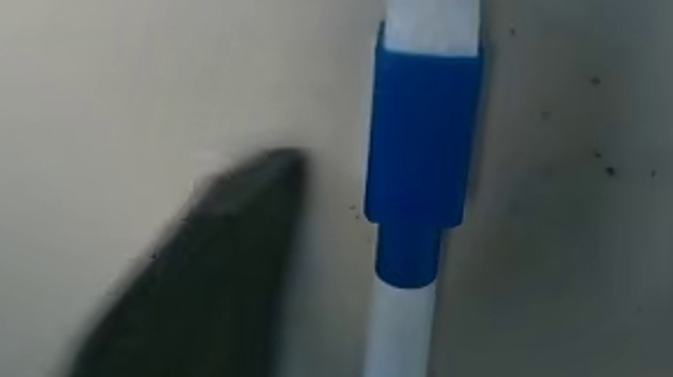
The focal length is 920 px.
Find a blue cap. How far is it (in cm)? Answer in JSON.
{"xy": [424, 115], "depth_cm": 11.2}
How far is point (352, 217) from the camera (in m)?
0.12
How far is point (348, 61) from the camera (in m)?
0.11
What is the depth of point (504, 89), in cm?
11.5
